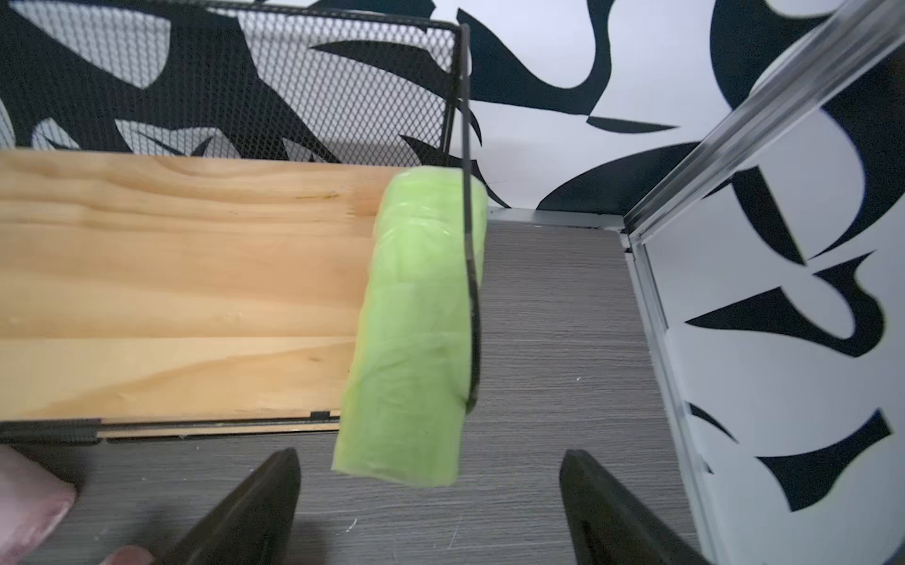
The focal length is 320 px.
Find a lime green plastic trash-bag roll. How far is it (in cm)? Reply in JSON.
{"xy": [410, 373], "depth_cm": 12.0}
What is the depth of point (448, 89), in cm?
31.0
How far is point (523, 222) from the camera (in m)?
0.442
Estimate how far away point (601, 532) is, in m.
0.080
